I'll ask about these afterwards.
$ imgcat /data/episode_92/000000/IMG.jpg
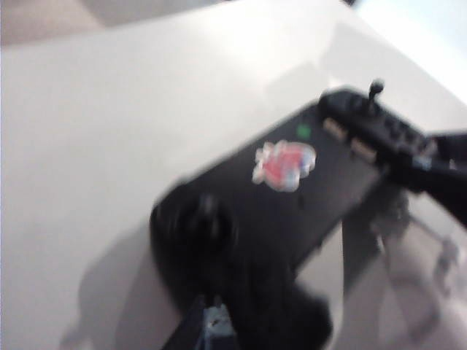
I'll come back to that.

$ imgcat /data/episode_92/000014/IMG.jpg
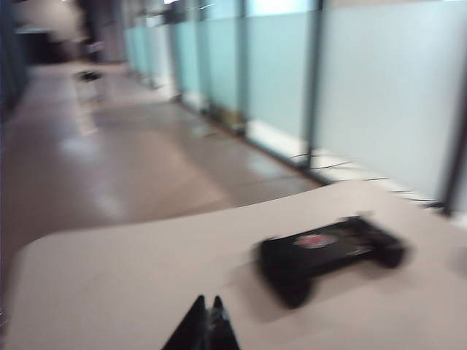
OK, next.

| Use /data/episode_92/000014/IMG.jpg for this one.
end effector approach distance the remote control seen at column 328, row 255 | 29.7 centimeters. |
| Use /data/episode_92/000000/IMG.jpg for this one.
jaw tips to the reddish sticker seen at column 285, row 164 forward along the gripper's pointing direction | 13.1 centimeters. |
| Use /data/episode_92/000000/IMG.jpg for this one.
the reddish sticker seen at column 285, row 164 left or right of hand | Right. |
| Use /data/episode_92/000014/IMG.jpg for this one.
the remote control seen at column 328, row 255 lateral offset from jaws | Right by 13.4 centimeters. |
